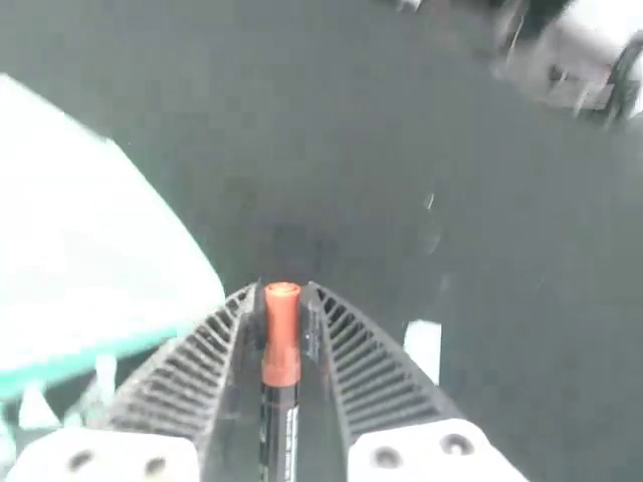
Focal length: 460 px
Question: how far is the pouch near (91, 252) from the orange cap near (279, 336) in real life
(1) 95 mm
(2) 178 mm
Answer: 2

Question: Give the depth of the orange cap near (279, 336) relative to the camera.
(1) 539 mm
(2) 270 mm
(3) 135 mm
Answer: 3

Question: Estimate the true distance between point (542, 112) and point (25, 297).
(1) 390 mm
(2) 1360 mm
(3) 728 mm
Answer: 1

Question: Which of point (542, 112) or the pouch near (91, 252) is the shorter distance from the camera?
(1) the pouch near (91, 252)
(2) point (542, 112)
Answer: 1

